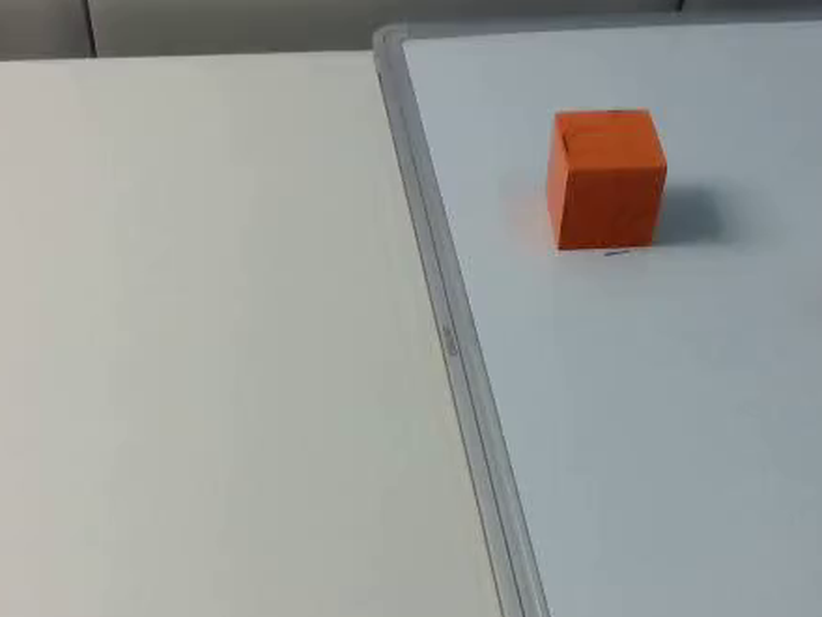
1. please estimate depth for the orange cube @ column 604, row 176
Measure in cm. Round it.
Approx. 57 centimeters
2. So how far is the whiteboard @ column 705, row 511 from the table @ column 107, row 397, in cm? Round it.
Approx. 27 centimeters
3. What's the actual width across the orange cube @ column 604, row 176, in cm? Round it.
Approx. 6 centimeters
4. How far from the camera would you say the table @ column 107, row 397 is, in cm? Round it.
Approx. 53 centimeters
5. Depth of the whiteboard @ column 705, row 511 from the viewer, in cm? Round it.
Approx. 49 centimeters
